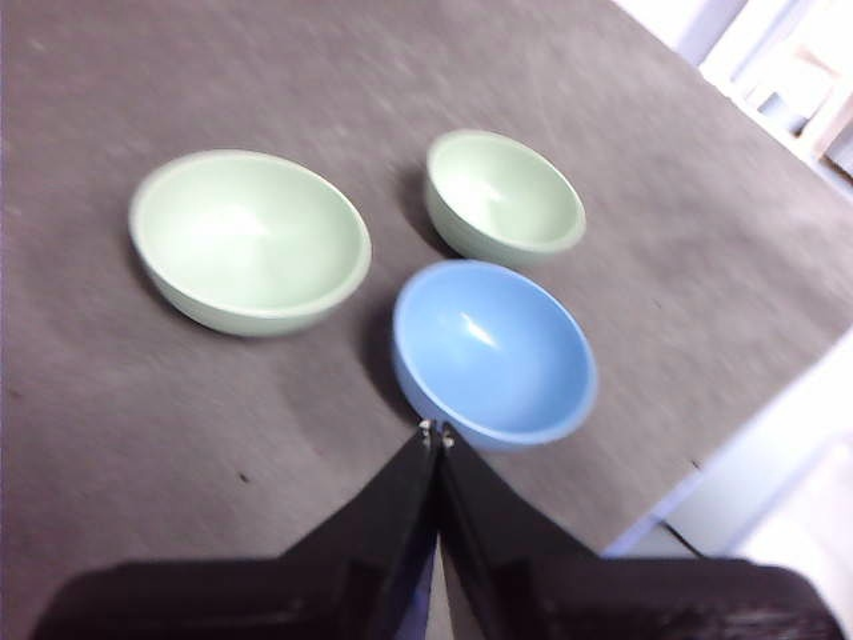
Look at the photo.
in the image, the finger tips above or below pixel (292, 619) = above
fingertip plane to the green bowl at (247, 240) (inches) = 12.0
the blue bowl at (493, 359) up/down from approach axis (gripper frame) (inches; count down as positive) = 4.3
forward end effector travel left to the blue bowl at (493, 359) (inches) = 11.3
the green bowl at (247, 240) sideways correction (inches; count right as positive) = -5.2
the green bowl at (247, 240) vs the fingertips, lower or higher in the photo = higher
